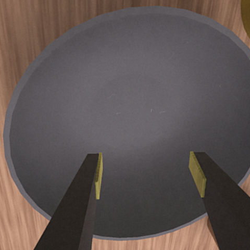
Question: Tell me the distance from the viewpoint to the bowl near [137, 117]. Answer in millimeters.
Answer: The bowl near [137, 117] sits about 199 mm away.

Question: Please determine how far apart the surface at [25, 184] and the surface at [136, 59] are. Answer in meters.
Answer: Approximately 0.103 m.

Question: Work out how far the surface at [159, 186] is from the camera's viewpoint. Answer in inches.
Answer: Roughly 8.4 in from the viewpoint.

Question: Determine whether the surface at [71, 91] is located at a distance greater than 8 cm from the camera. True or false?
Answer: true

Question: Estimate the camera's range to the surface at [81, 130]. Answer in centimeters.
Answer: Somewhere near 19.6 cm.

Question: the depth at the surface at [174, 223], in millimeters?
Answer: Somewhere near 197 mm.

